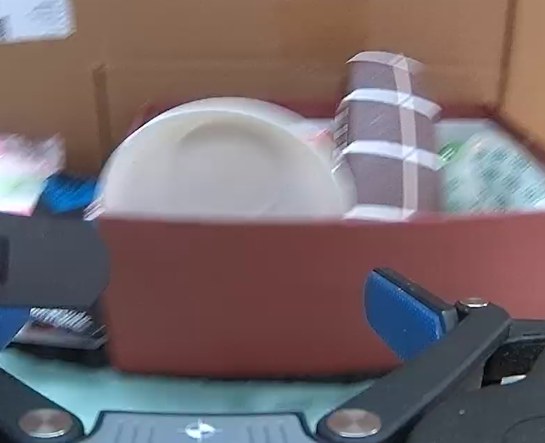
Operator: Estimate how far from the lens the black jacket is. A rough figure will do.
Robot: No black jacket in view.
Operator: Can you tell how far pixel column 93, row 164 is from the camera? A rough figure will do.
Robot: 40 centimetres.
